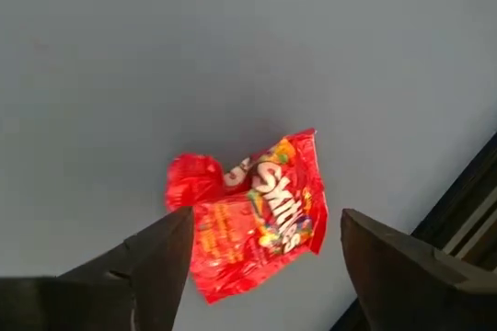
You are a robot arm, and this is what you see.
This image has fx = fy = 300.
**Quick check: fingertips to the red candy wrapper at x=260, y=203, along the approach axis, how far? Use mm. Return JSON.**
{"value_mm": 8}

